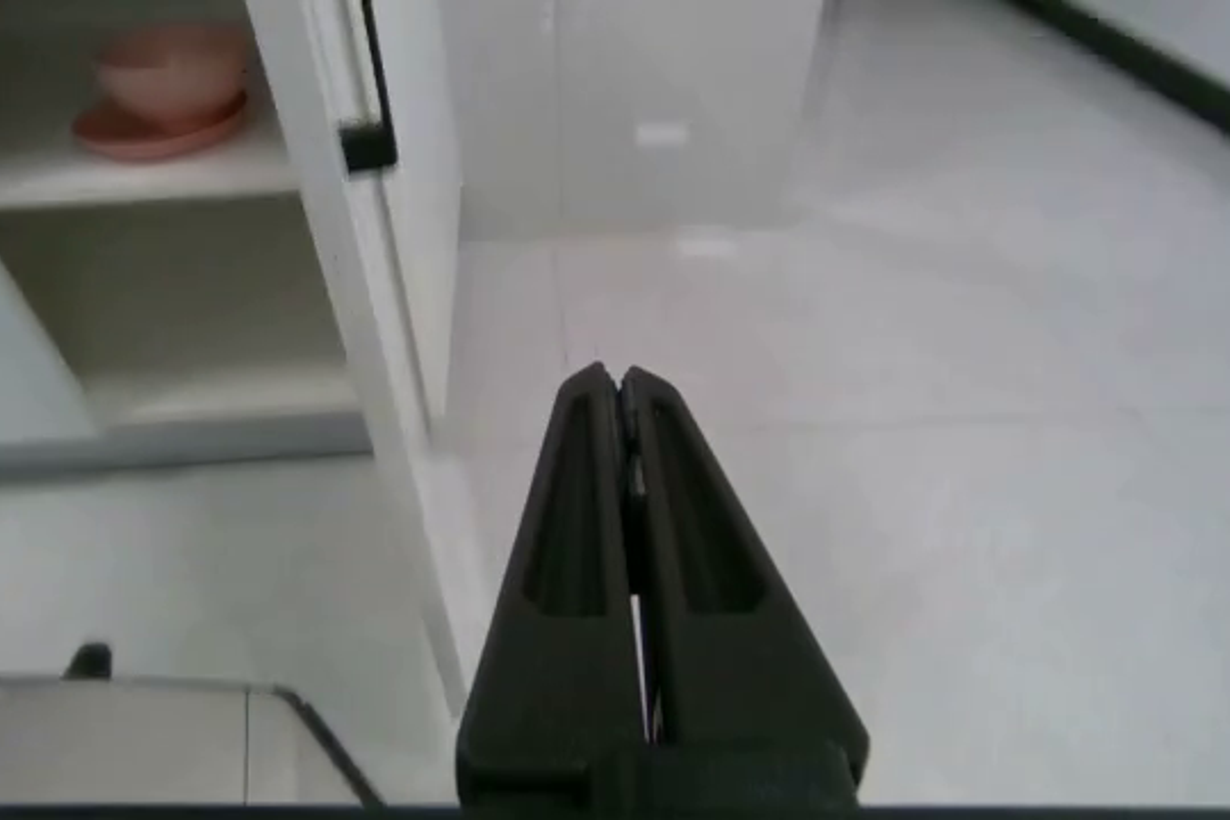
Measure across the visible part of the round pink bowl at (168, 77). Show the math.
Physical size ≈ 12.9 cm
Edges: (99, 77), (242, 77)
Size in pixels = 242 - 99 = 143 px
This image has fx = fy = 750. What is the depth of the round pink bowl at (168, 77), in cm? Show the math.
Distance from the camera = focal length · physical size / size in pixels = 750 · 12.9 / 143 = 67.7 cm
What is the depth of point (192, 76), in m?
0.704
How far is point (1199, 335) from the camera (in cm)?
110.9
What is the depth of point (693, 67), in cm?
119.8
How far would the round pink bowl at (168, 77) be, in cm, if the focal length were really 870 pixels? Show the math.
Distance from the camera = focal length · physical size / size in pixels = 870 · 12.9 / 143 = 78.5 cm
